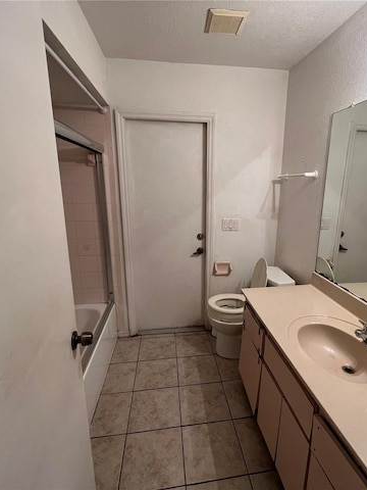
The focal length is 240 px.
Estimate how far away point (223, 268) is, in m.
2.311
